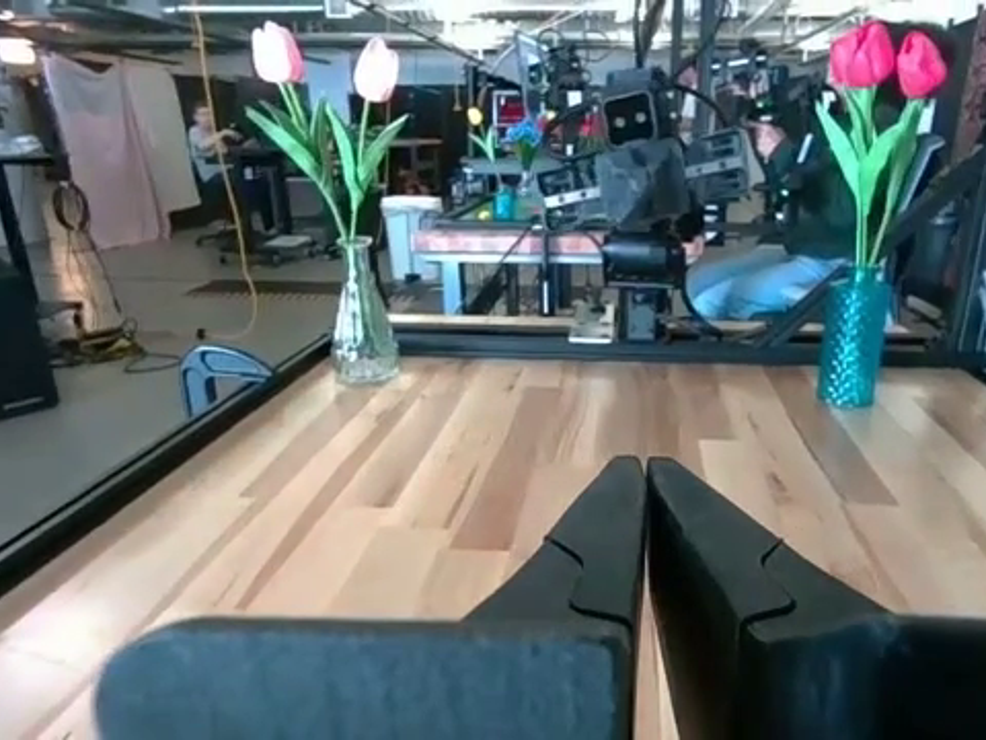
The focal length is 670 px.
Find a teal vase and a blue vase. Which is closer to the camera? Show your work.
Teal vase: at (859, 299), depth ≈ 61.0 cm
Blue vase: at (504, 202), depth ≈ 205.7 cm
Compare the depths: 61.0 < 205.7
Answer: teal vase
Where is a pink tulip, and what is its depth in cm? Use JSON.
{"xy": [280, 64], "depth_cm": 57.6}
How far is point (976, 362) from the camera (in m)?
0.738
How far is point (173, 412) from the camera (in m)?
2.806
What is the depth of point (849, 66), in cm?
50.9
